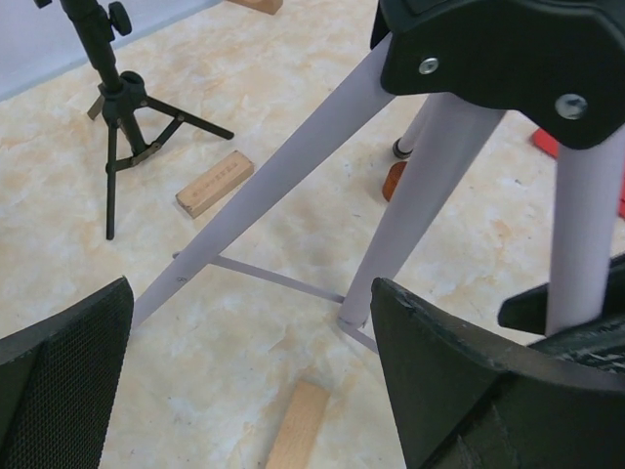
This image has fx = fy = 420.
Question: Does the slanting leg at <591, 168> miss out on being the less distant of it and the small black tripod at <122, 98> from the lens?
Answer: no

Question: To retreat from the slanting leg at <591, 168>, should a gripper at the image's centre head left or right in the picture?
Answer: left

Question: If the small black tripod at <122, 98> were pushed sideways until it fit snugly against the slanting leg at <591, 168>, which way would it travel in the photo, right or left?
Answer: right

